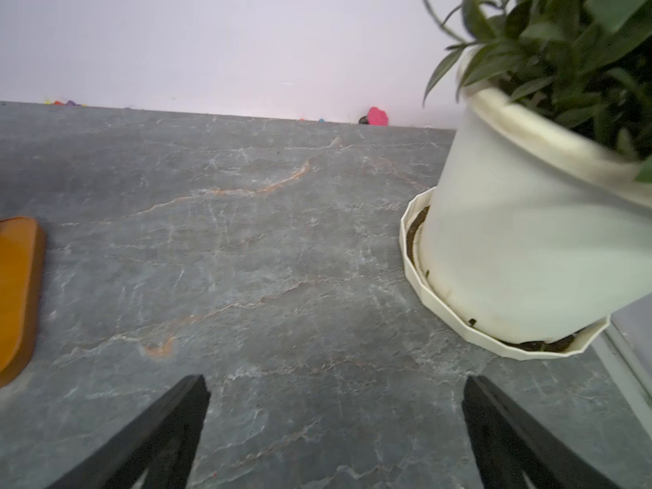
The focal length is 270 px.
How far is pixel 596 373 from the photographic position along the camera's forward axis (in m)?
0.188

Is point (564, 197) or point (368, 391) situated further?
point (368, 391)

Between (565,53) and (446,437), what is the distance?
0.183 m

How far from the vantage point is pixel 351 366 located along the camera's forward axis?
18.4cm

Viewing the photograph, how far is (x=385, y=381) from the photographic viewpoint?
0.588 feet

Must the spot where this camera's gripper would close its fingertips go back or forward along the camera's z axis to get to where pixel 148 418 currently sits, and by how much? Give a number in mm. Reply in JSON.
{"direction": "back", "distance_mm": 21}

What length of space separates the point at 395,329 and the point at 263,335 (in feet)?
0.313

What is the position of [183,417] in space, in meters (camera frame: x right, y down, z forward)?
(-0.042, 0.048, 0.084)

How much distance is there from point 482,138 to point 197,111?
1.253ft

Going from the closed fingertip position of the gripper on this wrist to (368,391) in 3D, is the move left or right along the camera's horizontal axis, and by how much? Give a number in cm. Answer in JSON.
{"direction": "right", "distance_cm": 2.4}

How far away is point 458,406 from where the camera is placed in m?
0.172

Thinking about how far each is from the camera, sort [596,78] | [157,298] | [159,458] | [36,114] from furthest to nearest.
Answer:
[36,114], [157,298], [596,78], [159,458]

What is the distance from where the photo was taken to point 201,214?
26.1cm

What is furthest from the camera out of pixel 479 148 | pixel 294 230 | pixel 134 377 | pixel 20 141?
pixel 20 141

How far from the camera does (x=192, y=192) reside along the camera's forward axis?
278 mm

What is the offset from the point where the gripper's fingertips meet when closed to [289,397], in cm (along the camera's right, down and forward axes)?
(-2.5, 3.9, 7.4)

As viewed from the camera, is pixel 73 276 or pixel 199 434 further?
pixel 73 276

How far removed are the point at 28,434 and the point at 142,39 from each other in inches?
14.64

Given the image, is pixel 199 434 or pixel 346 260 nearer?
pixel 199 434

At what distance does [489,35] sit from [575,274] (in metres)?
0.110

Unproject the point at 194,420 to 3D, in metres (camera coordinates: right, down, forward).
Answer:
(-0.042, 0.053, 0.090)

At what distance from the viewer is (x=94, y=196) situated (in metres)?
0.266

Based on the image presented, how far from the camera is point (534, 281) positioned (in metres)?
0.143

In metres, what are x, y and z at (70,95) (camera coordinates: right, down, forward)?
(-0.342, -0.185, 0.370)

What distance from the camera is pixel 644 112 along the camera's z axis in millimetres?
85

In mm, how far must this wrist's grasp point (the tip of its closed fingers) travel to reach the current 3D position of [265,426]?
88

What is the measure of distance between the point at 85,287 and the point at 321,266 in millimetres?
176
